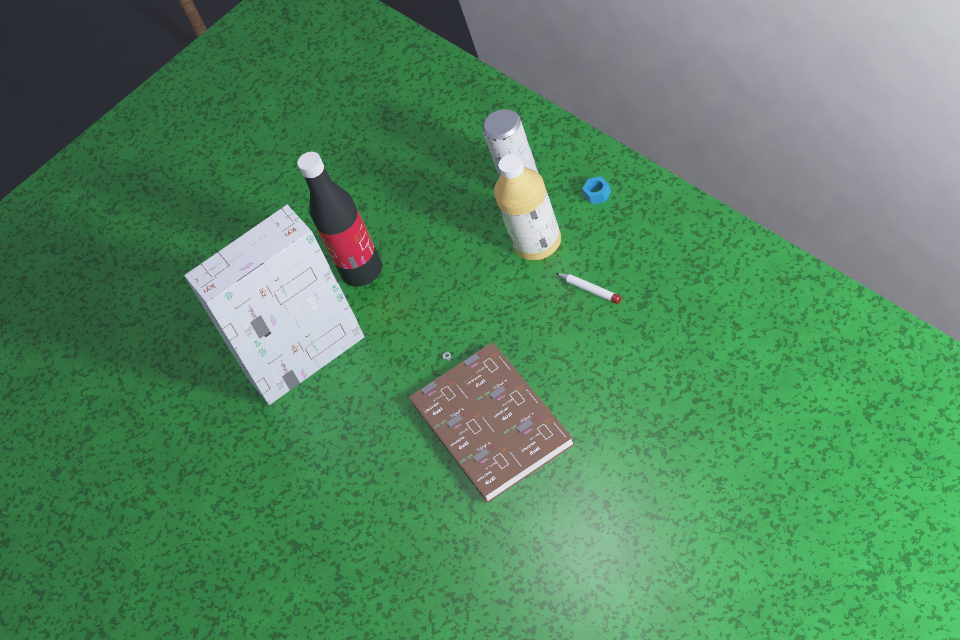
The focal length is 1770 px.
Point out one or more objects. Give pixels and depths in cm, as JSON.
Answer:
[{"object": "marker", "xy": [591, 288], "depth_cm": 232.3}, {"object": "bottle", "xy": [340, 225], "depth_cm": 233.6}]

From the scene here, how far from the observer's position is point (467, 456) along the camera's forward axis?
2.208 m

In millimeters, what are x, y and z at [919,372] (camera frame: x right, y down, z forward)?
(530, 63, 2140)

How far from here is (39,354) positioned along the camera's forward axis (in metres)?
2.508

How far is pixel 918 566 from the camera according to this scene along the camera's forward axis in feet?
6.537

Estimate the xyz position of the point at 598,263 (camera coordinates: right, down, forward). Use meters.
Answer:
(0.157, -0.075, 2.359)

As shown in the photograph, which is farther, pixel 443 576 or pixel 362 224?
pixel 362 224

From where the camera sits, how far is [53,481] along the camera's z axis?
7.765 ft

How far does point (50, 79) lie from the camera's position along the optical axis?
13.700ft

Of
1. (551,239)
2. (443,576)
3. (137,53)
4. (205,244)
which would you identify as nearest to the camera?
(443,576)

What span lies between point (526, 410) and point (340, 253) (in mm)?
353

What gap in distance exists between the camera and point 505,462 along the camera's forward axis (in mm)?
2189

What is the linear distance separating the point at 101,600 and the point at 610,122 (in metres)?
1.322

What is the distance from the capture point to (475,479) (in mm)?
2185

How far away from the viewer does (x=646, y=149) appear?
121.10 inches

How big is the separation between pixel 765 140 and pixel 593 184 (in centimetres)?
42.9

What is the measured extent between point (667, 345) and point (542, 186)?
0.265 meters

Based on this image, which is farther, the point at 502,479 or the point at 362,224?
the point at 362,224
